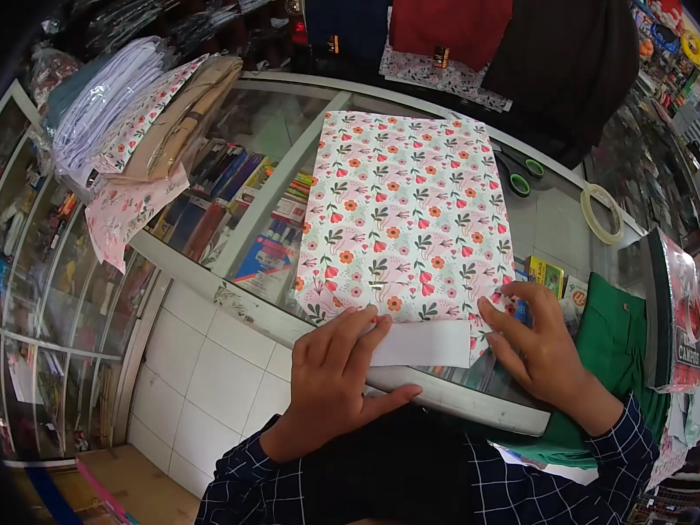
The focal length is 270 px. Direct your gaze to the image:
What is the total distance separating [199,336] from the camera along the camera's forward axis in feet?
4.386

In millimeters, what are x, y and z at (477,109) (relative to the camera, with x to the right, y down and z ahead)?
(817, -1018, 1419)

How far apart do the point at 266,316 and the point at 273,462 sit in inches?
7.26

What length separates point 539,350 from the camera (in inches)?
6.98

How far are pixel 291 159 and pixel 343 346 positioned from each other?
0.235 m

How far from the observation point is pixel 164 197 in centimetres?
30.2

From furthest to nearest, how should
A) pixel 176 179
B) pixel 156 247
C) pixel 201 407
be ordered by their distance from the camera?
pixel 201 407, pixel 176 179, pixel 156 247

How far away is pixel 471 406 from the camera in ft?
0.676

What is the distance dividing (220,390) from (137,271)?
0.844 metres

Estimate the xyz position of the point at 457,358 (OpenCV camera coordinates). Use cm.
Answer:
(9.9, 8.9, 22.4)

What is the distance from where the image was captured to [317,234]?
0.884 feet

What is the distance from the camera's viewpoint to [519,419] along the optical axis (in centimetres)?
19.4

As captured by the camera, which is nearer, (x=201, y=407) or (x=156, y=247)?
(x=156, y=247)

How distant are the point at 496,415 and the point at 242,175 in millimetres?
629

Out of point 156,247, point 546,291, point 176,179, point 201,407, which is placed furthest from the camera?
point 201,407

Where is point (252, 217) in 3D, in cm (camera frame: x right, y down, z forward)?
(-11.0, -5.1, 28.6)

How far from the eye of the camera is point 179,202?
53.6cm

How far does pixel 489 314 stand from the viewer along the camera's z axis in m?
0.227

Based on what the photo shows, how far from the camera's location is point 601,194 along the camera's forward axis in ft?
0.908

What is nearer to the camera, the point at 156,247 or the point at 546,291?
the point at 546,291

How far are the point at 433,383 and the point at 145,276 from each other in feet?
5.319

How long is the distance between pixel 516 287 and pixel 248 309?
0.830 ft

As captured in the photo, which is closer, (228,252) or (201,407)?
(228,252)
